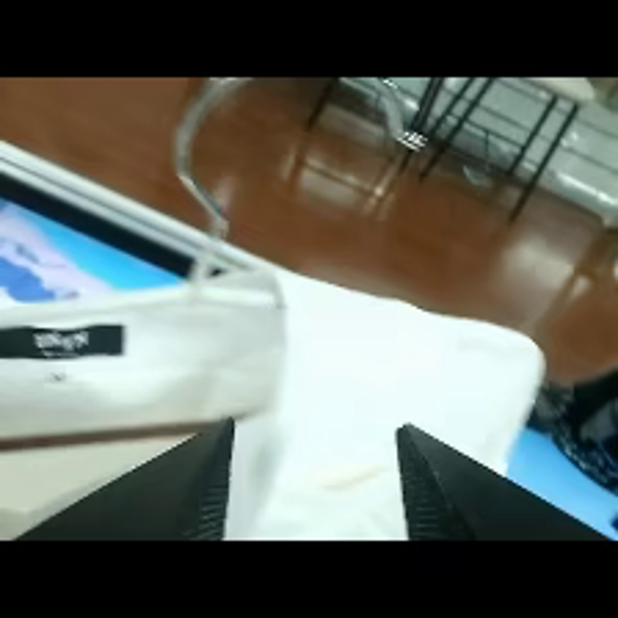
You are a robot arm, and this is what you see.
If I'm looking through this camera, how far away is the point at (26, 175)? In centimetres, please. -> 90 cm
which is nearer, the point at (456, 200) or the point at (244, 244) -> the point at (244, 244)
distance from camera to the point at (509, 131)? In centimetres, please. -> 347 cm
Nearer to camera: the point at (103, 233), or the point at (525, 202)? -> the point at (103, 233)
How far does the point at (500, 125) lie from the point of view of this shot? In centimetres, please. -> 347 cm
